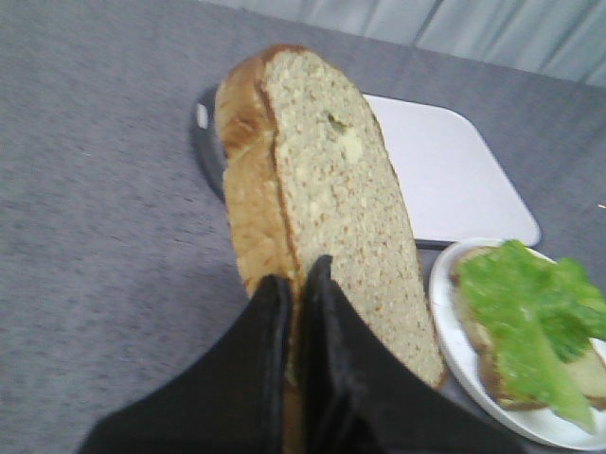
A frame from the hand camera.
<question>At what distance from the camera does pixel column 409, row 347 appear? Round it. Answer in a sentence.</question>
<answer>It's about 17 centimetres away.</answer>
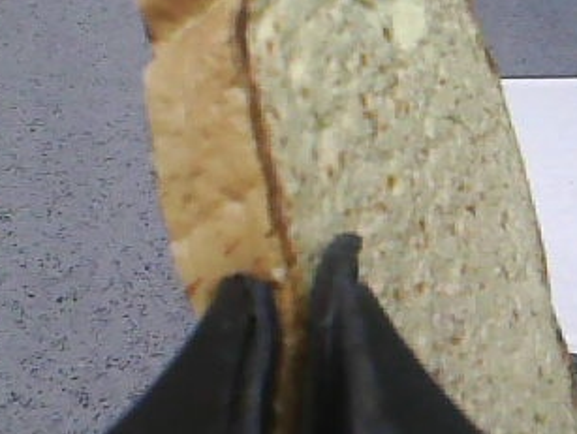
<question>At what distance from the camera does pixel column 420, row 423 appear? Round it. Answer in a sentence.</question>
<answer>It's about 9 centimetres away.</answer>
